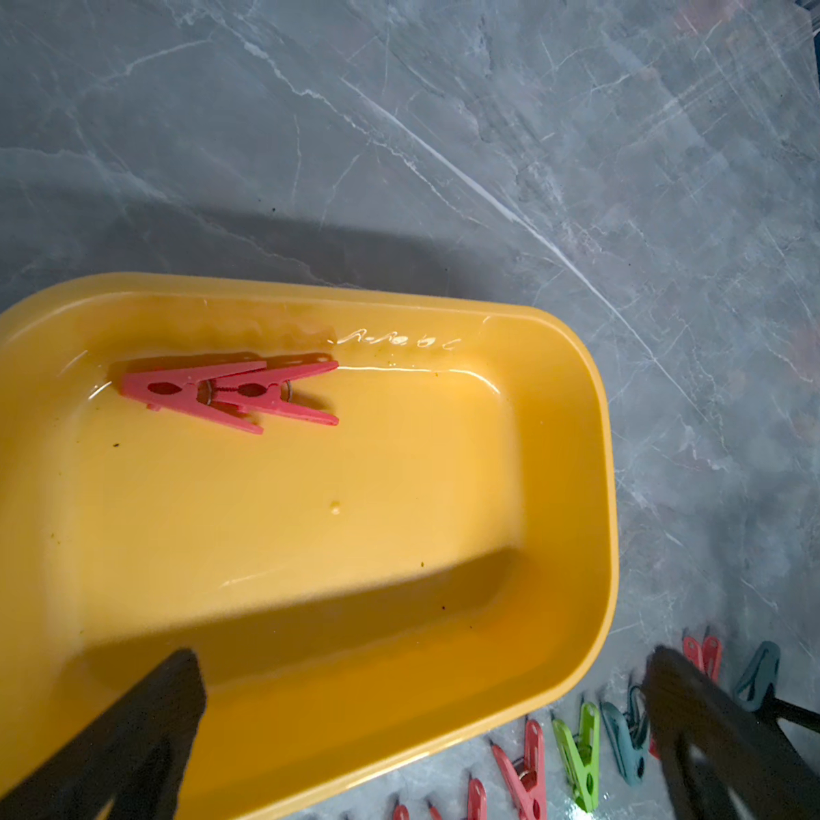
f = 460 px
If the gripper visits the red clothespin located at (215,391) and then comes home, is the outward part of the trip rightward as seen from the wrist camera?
no
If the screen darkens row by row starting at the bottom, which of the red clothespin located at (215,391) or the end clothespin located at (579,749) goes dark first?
the end clothespin
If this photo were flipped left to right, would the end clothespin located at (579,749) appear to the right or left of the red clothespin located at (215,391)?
left
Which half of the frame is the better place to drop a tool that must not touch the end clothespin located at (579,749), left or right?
left
